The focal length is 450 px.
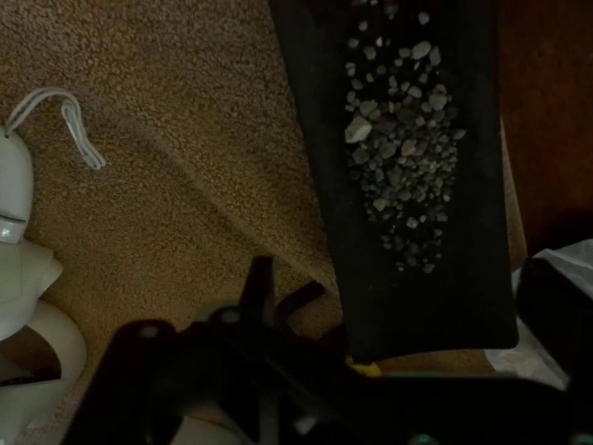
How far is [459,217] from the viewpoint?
25.5 centimetres

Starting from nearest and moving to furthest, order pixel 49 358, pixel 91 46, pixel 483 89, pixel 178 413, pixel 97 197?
pixel 178 413 < pixel 483 89 < pixel 91 46 < pixel 97 197 < pixel 49 358

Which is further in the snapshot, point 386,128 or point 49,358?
point 49,358

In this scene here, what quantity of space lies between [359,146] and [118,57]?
0.455 ft

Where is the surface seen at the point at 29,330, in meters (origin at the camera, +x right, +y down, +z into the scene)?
(-0.199, 0.081, 0.345)

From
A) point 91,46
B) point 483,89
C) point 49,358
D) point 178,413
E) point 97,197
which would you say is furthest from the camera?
point 49,358

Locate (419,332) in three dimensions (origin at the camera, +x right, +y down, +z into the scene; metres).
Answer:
(0.078, 0.069, 0.283)

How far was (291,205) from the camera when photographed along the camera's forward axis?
27.7cm

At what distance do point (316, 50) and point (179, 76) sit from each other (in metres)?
0.079

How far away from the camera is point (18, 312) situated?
0.285 m

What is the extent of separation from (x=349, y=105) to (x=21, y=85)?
192 mm

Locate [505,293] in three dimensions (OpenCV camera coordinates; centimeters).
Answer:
(12.4, 4.2, 26.5)

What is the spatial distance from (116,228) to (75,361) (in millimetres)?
119

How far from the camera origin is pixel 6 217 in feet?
0.927

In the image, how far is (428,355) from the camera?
312 mm

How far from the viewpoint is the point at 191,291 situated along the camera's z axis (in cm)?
32.0

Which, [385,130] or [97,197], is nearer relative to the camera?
[385,130]

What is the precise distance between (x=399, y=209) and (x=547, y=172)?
8.7cm

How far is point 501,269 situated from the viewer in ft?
0.860

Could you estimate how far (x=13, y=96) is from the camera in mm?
271

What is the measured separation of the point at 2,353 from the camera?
36.5 centimetres

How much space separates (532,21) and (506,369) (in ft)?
0.670
